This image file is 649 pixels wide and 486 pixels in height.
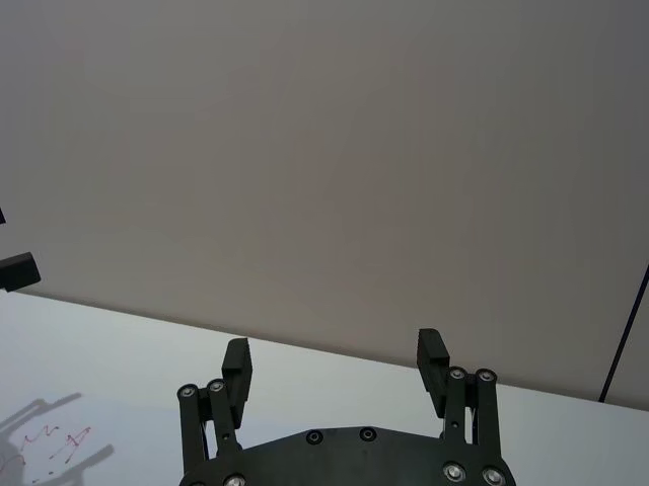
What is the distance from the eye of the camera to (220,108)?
415 millimetres

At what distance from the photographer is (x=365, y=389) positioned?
400mm

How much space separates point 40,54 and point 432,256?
0.466m

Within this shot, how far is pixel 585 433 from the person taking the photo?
36.7cm

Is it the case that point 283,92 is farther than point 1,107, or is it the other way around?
point 1,107

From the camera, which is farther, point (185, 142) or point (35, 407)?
point (185, 142)

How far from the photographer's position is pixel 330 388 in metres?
0.398

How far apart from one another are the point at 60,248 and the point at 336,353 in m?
0.371

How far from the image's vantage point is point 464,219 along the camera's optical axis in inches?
15.87

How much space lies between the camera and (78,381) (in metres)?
0.379

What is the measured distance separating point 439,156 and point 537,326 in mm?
210

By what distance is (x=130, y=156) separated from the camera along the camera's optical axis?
0.449 meters

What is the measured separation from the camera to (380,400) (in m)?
0.388

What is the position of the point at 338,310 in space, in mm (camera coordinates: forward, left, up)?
(456, -13, -77)

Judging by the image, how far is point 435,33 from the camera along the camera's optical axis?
35.0 centimetres

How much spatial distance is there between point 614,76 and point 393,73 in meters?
0.188

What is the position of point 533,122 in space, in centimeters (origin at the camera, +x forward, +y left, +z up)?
(36.6, -19.2, 11.2)

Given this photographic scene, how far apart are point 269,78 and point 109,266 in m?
0.307

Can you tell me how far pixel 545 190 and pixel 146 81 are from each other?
0.420 meters

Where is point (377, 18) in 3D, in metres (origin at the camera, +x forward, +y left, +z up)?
(0.352, -0.046, 0.200)
